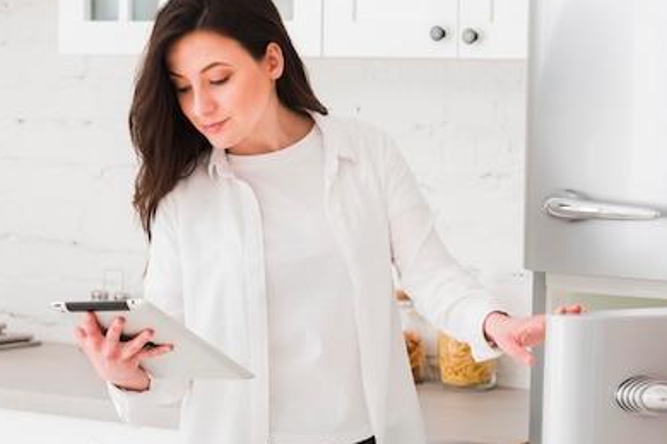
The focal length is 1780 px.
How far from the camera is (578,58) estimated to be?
2.50m

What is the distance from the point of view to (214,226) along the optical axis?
2529 millimetres

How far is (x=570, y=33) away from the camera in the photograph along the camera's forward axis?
8.21 ft

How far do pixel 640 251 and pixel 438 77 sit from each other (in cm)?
100

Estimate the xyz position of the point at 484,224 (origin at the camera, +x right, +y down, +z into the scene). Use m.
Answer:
(0.28, 0.00, 3.37)

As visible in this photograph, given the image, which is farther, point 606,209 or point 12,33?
point 12,33

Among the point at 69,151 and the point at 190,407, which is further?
the point at 69,151

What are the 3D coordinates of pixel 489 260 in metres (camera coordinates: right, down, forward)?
(0.29, 0.07, 3.36)

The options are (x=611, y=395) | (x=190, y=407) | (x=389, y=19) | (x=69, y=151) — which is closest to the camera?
(x=611, y=395)

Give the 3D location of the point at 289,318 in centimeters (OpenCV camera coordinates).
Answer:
(-6, 14, 251)

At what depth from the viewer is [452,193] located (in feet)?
11.1

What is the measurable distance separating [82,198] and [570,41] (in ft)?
5.19

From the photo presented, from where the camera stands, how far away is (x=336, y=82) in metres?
3.47

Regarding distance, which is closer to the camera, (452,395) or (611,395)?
(611,395)

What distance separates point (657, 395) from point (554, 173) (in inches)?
19.9

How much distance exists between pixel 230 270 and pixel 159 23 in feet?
1.18

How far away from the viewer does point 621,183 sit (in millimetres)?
2468

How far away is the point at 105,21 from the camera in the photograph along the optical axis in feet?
10.9

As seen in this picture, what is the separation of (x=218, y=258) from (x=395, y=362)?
301 mm

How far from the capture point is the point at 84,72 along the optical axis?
379cm

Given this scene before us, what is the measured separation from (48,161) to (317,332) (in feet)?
4.90

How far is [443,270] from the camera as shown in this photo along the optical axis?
2.57 meters

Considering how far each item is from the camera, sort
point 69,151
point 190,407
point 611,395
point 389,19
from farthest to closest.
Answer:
point 69,151, point 389,19, point 190,407, point 611,395
